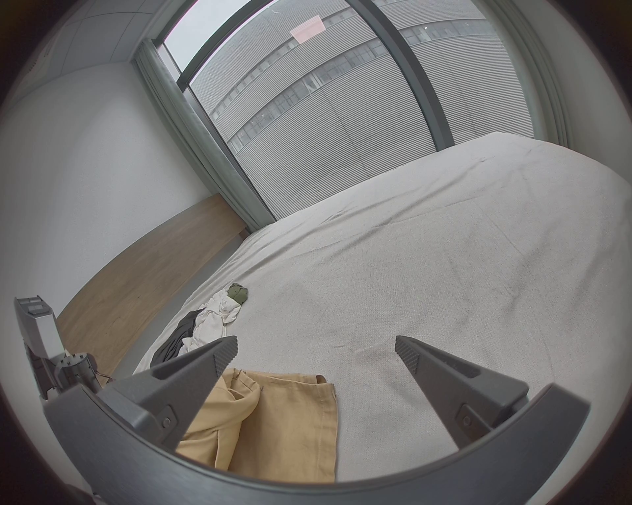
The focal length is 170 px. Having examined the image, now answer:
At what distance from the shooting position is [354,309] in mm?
269

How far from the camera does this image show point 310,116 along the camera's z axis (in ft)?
3.135

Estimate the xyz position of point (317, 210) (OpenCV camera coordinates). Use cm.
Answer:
(1.3, -23.3, 92.2)

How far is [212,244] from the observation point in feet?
3.705

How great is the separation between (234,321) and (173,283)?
2.387 feet

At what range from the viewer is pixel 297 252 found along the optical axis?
22.92 inches

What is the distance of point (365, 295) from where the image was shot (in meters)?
0.280

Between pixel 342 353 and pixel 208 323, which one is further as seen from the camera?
pixel 208 323

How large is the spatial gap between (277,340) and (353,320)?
0.504 ft

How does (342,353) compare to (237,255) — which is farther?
(237,255)

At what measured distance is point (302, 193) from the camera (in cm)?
128.0

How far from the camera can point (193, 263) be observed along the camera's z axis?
0.975 meters

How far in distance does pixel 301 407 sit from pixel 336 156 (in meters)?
1.256

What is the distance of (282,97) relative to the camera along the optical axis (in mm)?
903

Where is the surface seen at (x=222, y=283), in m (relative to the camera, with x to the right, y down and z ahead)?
(-0.436, 0.143, 0.739)

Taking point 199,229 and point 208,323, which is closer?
point 208,323

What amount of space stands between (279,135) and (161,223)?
1029 millimetres

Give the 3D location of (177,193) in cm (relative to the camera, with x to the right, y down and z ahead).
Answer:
(-106.2, -46.3, 105.5)

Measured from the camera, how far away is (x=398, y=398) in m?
0.133

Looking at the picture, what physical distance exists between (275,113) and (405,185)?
1.045 meters

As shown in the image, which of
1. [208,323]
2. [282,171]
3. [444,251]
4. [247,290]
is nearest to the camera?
[444,251]

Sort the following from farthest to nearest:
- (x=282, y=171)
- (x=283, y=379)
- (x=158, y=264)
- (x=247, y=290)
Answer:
(x=282, y=171), (x=158, y=264), (x=247, y=290), (x=283, y=379)

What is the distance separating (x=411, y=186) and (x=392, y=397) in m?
0.613
